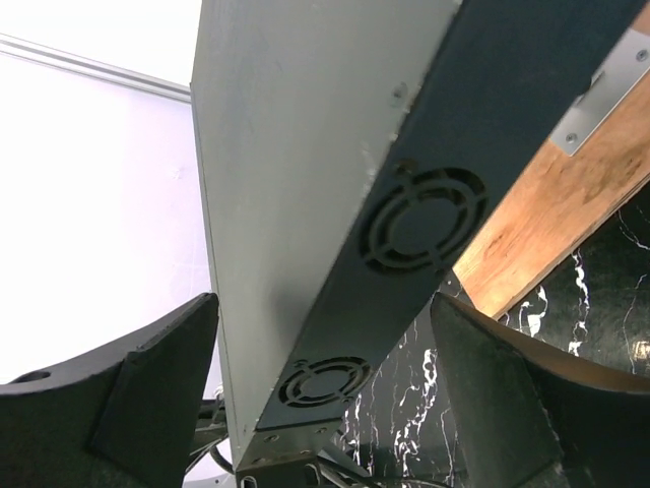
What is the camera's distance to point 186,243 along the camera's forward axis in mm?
931

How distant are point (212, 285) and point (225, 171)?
0.248ft

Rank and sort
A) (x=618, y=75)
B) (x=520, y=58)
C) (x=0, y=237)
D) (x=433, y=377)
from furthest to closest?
(x=0, y=237) → (x=433, y=377) → (x=618, y=75) → (x=520, y=58)

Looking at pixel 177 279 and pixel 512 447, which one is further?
pixel 177 279

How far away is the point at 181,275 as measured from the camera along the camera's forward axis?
36.44 inches

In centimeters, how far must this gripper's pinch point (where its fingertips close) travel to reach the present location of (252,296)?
4.3

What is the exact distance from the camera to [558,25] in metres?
0.07

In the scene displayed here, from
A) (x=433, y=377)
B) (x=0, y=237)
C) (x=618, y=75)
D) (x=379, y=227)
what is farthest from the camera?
(x=0, y=237)

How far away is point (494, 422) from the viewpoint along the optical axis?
0.303 ft

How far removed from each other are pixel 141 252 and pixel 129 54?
428 mm

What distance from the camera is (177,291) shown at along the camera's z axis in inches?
36.23

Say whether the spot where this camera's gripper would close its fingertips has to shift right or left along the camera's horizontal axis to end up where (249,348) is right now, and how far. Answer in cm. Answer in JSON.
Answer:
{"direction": "left", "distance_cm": 3.4}

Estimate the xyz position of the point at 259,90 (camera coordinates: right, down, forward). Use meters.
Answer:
(-0.032, -0.073, 0.185)

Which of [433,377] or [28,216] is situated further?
[28,216]

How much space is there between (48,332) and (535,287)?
88.4 centimetres

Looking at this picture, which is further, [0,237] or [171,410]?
[0,237]

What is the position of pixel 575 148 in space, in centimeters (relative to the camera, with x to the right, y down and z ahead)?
(22.0, -8.9, 35.1)

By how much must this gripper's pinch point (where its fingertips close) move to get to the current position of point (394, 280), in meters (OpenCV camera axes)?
(0.021, -0.010, -0.031)

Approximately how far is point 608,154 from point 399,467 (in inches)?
17.52

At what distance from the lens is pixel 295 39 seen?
14.4 cm

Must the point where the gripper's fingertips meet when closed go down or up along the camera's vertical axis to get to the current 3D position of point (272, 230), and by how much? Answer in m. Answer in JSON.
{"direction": "up", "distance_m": 0.026}

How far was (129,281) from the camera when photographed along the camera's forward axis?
0.88 meters

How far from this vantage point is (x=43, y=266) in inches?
31.35

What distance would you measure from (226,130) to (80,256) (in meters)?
0.74

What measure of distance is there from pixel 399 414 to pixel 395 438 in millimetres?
35

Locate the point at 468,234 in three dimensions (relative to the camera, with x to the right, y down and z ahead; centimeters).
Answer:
(4.0, -0.4, 11.4)

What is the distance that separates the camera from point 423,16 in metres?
0.08
